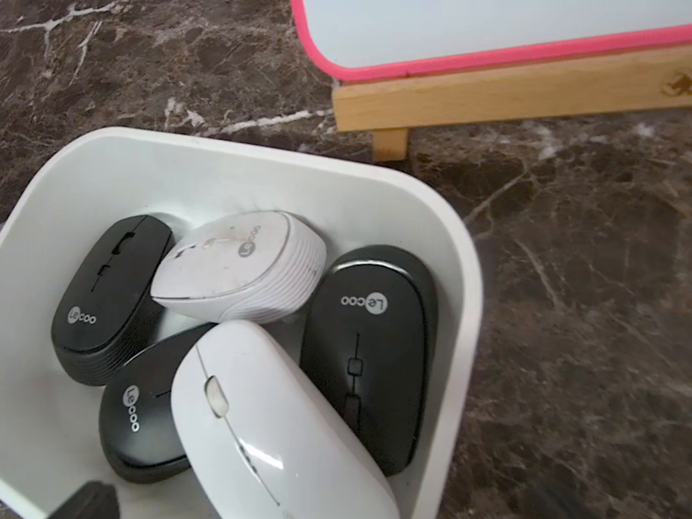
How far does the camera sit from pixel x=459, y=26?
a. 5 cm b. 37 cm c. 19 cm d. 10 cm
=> c.
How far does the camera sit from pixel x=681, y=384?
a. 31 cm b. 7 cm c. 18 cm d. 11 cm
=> c.
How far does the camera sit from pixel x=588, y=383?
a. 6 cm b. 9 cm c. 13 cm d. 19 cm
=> d.
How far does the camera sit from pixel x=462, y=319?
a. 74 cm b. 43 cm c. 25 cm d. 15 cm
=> d.
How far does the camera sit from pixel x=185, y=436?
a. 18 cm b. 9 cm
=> a.
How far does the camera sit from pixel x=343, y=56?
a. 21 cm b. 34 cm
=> a.
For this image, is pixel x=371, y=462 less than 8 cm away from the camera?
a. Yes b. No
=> b.
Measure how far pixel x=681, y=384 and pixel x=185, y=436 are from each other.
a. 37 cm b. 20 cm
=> b.
